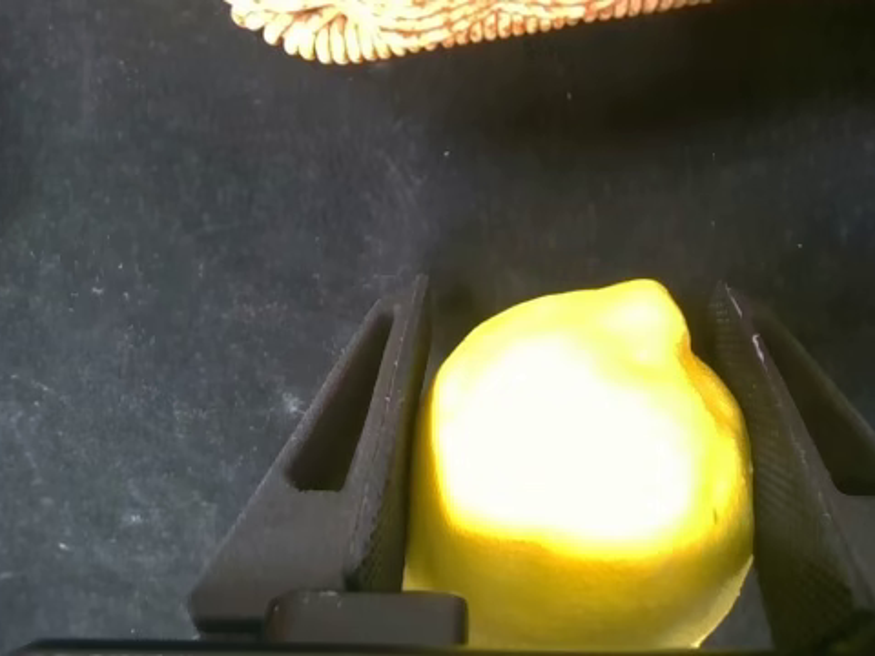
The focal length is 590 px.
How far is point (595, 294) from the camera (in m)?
0.12
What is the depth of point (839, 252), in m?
0.12
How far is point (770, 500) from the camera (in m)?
0.10
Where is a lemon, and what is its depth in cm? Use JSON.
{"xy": [582, 511], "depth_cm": 9.3}
